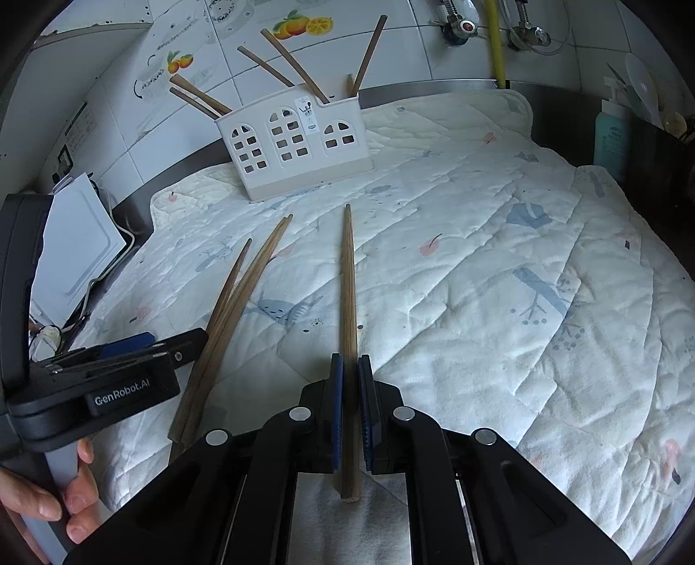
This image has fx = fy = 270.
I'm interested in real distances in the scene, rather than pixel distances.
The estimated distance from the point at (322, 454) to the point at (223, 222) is 358 millimetres.
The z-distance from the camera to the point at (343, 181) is 323 millimetres.
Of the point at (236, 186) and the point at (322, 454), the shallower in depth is the point at (322, 454).
